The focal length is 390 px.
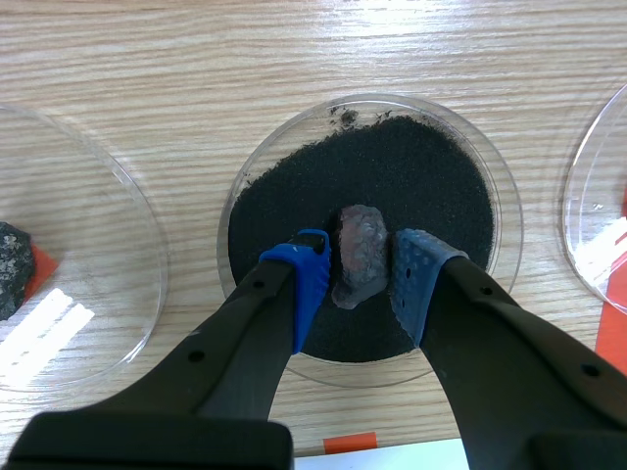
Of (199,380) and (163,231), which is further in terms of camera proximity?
(163,231)

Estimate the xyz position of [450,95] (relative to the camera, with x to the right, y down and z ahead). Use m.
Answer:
(0.042, -0.046, 0.120)

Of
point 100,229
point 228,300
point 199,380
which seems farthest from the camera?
point 100,229

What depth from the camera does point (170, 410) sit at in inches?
2.49

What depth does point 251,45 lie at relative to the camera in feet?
0.367

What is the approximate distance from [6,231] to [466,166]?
0.455 feet

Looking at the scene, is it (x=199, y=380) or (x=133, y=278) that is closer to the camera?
(x=199, y=380)

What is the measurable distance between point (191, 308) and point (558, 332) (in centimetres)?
10.8

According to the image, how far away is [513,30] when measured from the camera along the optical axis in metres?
0.116

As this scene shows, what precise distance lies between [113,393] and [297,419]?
0.069 m

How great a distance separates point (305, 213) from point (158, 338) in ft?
0.224

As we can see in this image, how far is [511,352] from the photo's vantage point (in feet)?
0.274

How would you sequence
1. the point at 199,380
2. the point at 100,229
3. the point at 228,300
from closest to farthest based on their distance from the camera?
the point at 199,380, the point at 228,300, the point at 100,229

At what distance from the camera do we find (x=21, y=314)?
0.127 meters

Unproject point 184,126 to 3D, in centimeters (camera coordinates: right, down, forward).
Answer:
(-4.0, -3.5, 11.6)

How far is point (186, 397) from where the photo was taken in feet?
0.220

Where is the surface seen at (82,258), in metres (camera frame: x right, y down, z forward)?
(-0.076, 0.006, 0.124)

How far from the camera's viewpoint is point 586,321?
14.7cm

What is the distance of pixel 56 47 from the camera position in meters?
0.108

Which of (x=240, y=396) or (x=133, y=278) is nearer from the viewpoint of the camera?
(x=240, y=396)

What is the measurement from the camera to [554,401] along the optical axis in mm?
71

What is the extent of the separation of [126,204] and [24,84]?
1.67 inches

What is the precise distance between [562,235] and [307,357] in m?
0.101
